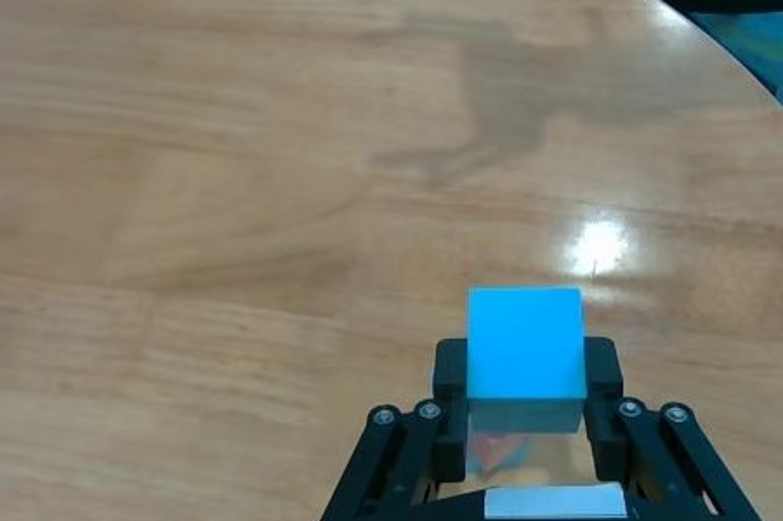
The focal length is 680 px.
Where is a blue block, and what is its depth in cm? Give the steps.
Position in the image: (528, 384)
Endpoints: (526, 287), (526, 431)
Apparent span = 431 - 287 = 144 px
Actual span ~ 3.7 cm
Distance from the camera = focal length * actual span / apparent span = 680 * 3.7 / 144 = 17.5 cm
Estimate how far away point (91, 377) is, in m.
0.260
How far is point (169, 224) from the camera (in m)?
0.302
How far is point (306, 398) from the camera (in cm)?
25.9
